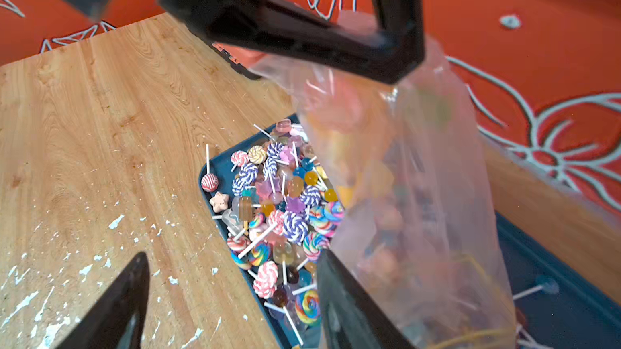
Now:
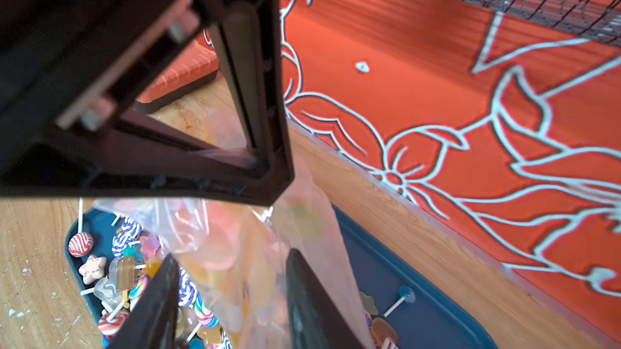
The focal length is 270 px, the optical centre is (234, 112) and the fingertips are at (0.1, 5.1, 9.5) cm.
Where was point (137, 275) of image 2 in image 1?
[254, 212]
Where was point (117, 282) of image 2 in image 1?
[239, 214]
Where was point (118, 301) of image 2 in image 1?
[240, 229]
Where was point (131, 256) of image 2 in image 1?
[249, 196]
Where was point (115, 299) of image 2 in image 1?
[238, 226]
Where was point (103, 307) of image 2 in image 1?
[228, 231]
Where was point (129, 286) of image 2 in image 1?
[249, 218]
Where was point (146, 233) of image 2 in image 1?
[260, 180]
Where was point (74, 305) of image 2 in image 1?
[207, 225]
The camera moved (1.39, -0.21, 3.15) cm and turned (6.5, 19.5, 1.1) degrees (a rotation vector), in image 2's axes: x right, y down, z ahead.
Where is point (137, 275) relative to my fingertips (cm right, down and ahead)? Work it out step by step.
Same point in image 1: (254, 212)
Lens distortion: small
With the camera's turn undone = (254, 212) rotated by (-6.5, -19.5, -1.1) degrees = (161, 253)
Disparity in x = 161 - 137 = 24 px
Pixels from centre = 161 - 234 = -73 px
Depth = (focal length * move right - pixels from centre * move ahead) / disparity = (270 * 1.39 - (-73) * 3.15) / 24 = (375.3 - (-229.95)) / 24 = 605.25 / 24 = 25.2 cm
Right of the camera: about -9.0 cm
Down from the camera: about 14.3 cm
Offset = (right, down, depth) - fingertips = (-9.0, 14.3, 25.2) - (0.1, 5.1, 9.5) = (-9.1, 9.2, 15.7) cm
Between the fingers? no
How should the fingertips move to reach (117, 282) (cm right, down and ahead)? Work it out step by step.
Same point in image 1: (239, 214)
Lens distortion: small
With the camera's turn undone = (239, 214) rotated by (-6.5, -19.5, -1.1) degrees = (144, 259)
Disparity in x = 144 - 117 = 27 px
Pixels from centre = 144 - 234 = -90 px
Depth = (focal length * move right - pixels from centre * move ahead) / disparity = (270 * 1.39 - (-90) * 3.15) / 27 = (375.3 - (-283.5)) / 27 = 658.8 / 27 = 24.4 cm
Right of the camera: about -10.6 cm
Down from the camera: about 14.4 cm
Offset = (right, down, depth) - fingertips = (-10.6, 14.4, 24.4) - (0.1, 5.1, 9.5) = (-10.7, 9.3, 14.9) cm
Between the fingers? no
